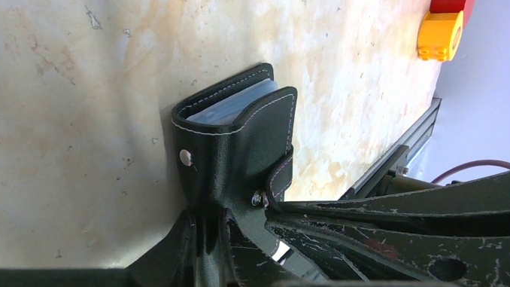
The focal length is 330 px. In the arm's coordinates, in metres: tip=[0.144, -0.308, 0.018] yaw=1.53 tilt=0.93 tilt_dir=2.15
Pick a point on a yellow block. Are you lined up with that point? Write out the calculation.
Yellow block: pixel (441, 26)
Going straight down, the gripper lands at: (192, 209)
Error right in the picture ≈ 0.354 m
Error up in the picture ≈ 0.092 m
Picture right, in the arm's axes = (cos(yaw), sin(yaw)) = (cos(1.53), sin(1.53)) = (0.041, 0.999)
Picture up, in the arm's axes = (-sin(yaw), cos(yaw)) = (-0.999, 0.041)
Move = error right · picture right + error up · picture up = 0.354 · (0.041, 0.999) + 0.092 · (-0.999, 0.041) = (-0.077, 0.357) m
Goal = tip + move = (0.144, -0.308) + (-0.077, 0.357) = (0.067, 0.049) m
Length of the move = √((-0.077)² + 0.357²) = 0.365 m
Lined up (within 0.02 m)? 0.365 ≥ 0.02, so no
